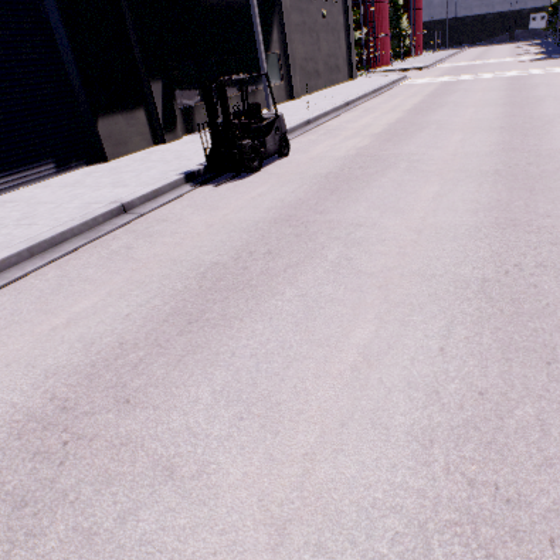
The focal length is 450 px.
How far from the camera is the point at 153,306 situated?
5.90m

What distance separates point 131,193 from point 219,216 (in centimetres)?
250

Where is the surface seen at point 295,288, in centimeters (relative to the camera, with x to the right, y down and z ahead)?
(23, 11, 572)

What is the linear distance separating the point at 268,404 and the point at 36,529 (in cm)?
176

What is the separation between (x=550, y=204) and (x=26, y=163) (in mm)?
12211

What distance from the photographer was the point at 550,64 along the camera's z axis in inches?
1168

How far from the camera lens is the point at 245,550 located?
9.13ft

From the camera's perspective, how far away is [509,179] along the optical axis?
836 centimetres

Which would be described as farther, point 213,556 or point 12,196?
point 12,196

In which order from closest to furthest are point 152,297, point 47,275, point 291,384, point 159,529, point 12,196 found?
point 159,529 < point 291,384 < point 152,297 < point 47,275 < point 12,196

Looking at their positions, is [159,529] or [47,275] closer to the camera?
[159,529]

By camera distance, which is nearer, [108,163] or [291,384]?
[291,384]

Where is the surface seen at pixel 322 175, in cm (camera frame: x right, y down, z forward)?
(106, -246, 1061)

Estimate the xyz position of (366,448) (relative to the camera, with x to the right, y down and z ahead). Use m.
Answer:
(0.65, 1.24, 3.28)

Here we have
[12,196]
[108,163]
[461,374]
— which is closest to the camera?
[461,374]

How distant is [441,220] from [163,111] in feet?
39.2

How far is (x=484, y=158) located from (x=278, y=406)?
8.70m

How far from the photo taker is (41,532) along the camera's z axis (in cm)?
322

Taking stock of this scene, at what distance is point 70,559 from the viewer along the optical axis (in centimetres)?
299

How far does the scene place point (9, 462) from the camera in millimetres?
3872

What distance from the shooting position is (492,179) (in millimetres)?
8511

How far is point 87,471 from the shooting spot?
3625mm

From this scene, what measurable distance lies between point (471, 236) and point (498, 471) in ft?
13.6
